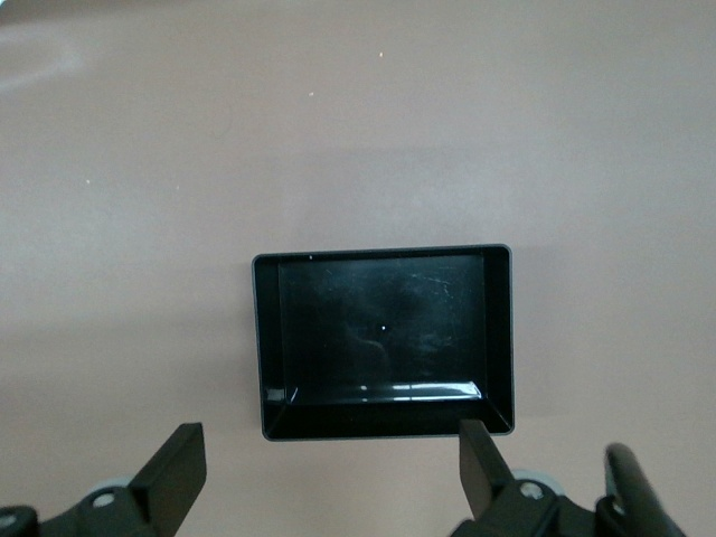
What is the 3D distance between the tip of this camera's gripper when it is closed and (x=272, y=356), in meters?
0.472

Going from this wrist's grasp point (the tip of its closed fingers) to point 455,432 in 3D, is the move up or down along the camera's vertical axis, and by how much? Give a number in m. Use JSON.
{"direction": "down", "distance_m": 0.154}

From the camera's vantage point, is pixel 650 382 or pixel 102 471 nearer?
pixel 650 382

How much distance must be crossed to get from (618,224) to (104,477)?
0.879 metres

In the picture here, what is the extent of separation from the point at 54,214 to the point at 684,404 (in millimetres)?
991

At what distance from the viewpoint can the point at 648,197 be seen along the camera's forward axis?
615 millimetres

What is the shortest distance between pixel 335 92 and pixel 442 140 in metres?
0.171

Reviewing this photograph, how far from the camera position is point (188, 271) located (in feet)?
2.157

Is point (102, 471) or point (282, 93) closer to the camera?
point (282, 93)

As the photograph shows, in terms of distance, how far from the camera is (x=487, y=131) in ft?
2.036

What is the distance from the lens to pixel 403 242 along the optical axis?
0.638m

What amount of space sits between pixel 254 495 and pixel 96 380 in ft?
1.006

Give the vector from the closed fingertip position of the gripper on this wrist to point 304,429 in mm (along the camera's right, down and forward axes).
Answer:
(-66, 158, 428)

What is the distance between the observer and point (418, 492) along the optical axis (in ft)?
2.176

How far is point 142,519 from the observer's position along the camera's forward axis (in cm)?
9.4

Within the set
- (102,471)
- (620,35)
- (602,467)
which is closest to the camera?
(620,35)

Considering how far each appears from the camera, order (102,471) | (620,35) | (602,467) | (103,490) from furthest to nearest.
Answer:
(102,471) → (602,467) → (620,35) → (103,490)

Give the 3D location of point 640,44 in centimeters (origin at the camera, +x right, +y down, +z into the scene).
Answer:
(39.2, -31.7, 60.1)

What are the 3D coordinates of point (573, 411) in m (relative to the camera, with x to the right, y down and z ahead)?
(0.317, 0.210, 0.641)

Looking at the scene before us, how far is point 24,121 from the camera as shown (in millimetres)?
655

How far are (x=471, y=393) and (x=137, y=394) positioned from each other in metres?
0.517

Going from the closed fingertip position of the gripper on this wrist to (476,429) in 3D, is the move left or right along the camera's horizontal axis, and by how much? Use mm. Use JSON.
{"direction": "right", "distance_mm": 47}

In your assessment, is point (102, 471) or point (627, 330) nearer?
point (627, 330)

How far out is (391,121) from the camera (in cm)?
62.7

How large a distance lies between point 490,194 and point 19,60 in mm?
733

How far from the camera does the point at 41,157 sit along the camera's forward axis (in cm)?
65.7

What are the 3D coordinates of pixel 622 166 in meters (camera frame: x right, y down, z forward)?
(0.374, -0.149, 0.614)
